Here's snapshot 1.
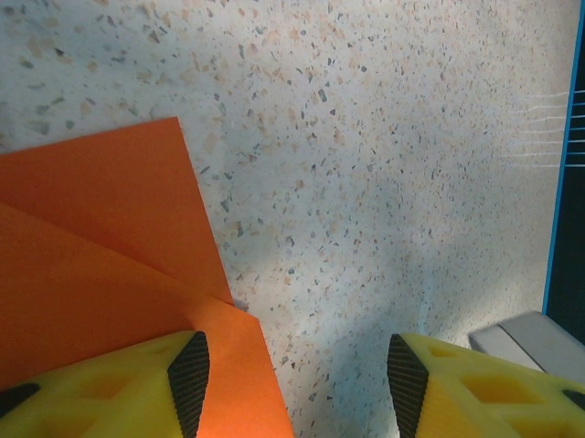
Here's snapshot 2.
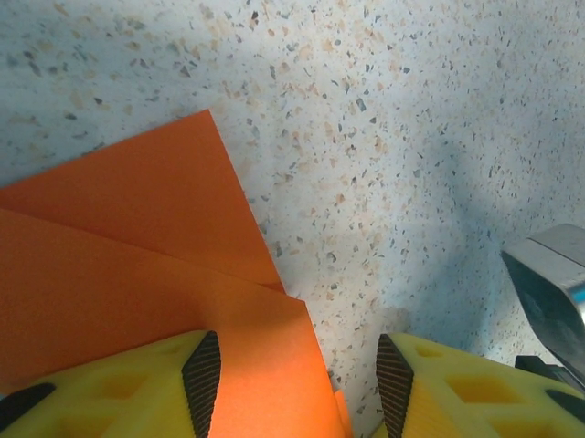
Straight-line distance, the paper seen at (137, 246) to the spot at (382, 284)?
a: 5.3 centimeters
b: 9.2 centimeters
b
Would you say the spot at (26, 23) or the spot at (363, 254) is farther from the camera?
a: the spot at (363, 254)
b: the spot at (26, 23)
a
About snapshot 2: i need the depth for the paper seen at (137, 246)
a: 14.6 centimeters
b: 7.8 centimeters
b
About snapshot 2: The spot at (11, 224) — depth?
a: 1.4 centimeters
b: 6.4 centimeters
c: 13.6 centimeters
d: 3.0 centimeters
b
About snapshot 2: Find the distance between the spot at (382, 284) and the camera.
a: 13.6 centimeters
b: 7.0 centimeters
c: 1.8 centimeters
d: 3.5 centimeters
a
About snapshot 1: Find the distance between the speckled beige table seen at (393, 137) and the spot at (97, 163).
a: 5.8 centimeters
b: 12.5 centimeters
b
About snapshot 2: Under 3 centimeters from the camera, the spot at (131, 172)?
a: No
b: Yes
a
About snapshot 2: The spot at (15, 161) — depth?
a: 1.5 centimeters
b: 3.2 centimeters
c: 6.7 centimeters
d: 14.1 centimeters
c
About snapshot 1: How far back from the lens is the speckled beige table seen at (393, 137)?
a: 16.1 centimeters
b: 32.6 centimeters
a
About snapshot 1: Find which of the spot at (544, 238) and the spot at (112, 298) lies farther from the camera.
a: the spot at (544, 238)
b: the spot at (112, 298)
a
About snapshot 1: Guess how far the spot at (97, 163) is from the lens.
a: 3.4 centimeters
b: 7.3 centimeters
b
